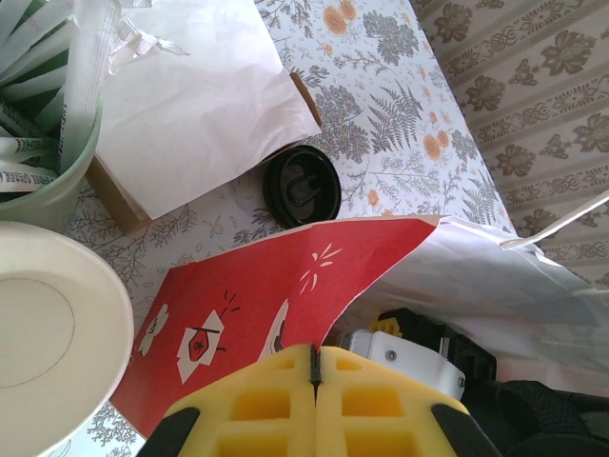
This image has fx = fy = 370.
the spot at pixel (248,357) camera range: 13 cm
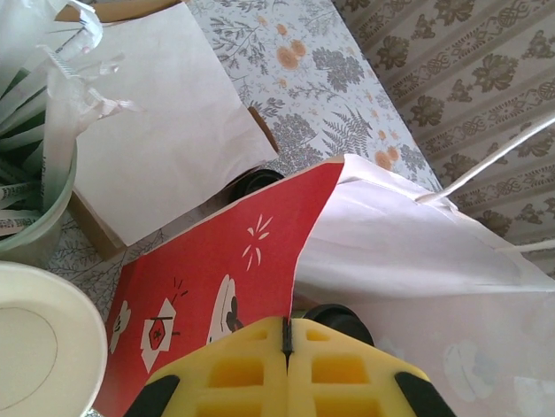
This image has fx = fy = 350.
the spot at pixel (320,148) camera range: 53 cm
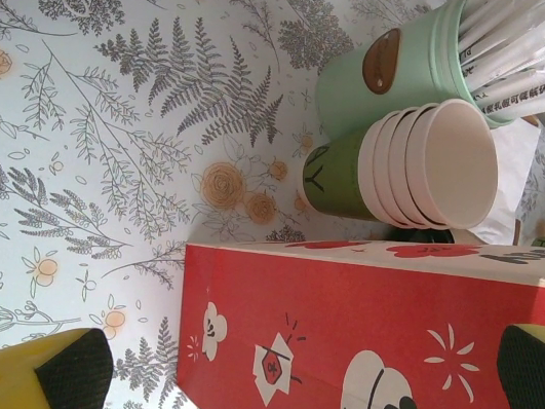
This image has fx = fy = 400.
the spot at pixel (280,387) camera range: 20 cm
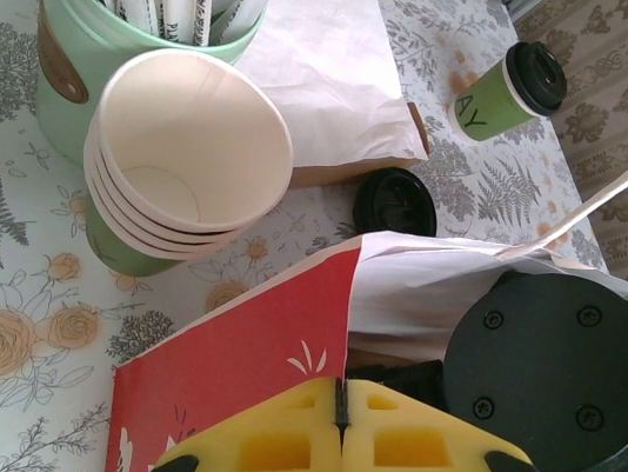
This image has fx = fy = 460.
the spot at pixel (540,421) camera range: 12 cm
